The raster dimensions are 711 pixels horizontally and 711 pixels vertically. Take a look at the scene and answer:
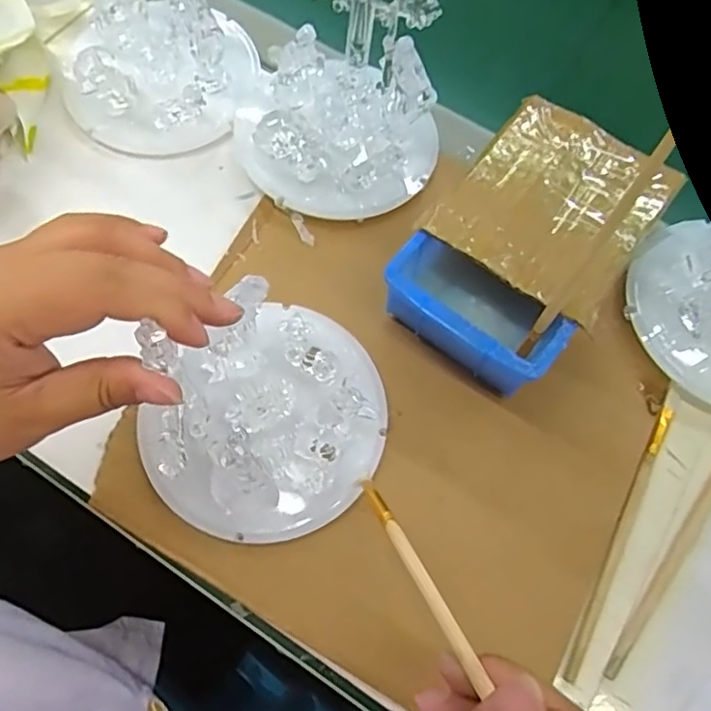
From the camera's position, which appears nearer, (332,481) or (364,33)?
(332,481)

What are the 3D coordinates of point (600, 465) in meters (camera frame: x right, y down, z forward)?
(0.133, 0.060, 0.333)

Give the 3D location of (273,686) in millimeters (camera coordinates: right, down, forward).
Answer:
(-102, 412, 763)

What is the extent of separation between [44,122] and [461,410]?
0.330 metres

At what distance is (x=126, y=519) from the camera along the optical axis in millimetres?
316

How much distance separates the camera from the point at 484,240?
322mm

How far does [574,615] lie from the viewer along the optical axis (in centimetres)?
30.4

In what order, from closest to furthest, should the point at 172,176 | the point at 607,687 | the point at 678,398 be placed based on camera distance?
the point at 607,687 < the point at 678,398 < the point at 172,176

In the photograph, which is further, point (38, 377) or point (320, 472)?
point (320, 472)

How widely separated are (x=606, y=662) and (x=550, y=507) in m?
0.076

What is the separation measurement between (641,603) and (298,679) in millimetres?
593

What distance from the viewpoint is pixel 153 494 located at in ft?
1.052

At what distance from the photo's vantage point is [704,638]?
30.7cm

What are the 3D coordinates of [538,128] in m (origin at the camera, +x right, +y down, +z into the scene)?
(0.105, -0.129, 0.350)

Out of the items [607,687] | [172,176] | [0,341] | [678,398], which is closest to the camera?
[0,341]

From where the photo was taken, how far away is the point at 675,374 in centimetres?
35.6

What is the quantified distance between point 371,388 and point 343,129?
0.167 metres

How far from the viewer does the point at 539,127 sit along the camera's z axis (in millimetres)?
350

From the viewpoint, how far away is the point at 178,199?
38.5 centimetres

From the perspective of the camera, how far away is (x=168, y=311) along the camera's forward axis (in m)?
0.211

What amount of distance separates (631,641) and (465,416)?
0.449 ft

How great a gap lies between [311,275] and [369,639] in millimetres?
206

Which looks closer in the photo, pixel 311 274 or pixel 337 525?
pixel 337 525
